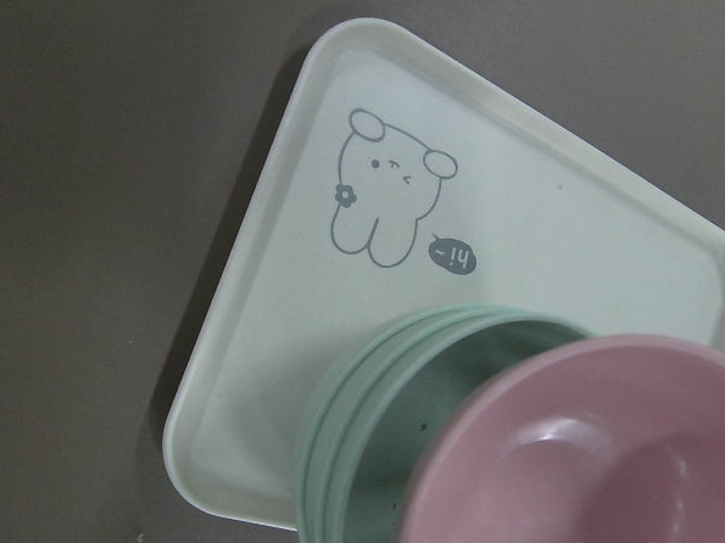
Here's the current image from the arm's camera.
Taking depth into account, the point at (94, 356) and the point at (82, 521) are 6.6 centimeters apart.
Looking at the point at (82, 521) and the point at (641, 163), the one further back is the point at (641, 163).
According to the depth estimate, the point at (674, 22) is 33.0 centimeters from the camera.
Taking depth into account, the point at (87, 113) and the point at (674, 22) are 31.7 centimeters apart.
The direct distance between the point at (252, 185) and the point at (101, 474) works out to 13.1 centimeters.
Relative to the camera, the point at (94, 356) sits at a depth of 21.8 centimeters.
